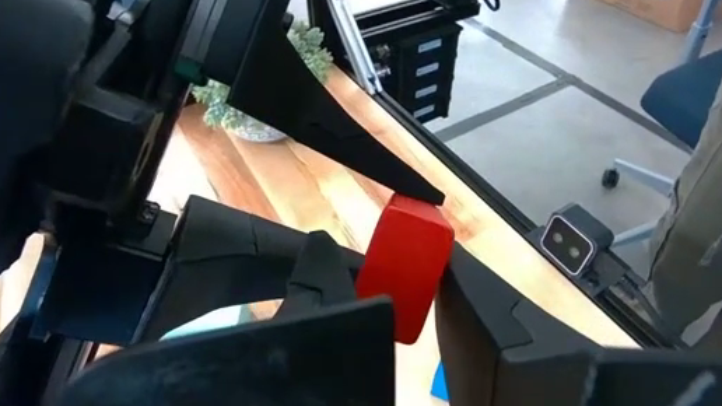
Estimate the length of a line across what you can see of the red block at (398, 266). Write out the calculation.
True size ≈ 1.6 cm
Endpoints: (367, 254), (438, 282)
Size in pixels = √((438 − 367)² + (282 − 254)²) = 76 px
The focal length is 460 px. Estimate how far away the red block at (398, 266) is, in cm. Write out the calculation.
Distance = focal length × true size / size in pixels = 460 × 1.6 / 76 = 9.7 cm
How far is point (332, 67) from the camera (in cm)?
65.2
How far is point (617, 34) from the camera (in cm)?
265.8
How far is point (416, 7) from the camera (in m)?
0.756
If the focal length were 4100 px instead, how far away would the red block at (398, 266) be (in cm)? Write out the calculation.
Distance = focal length × true size / size in pixels = 4100 × 1.6 / 76 = 86.3 cm
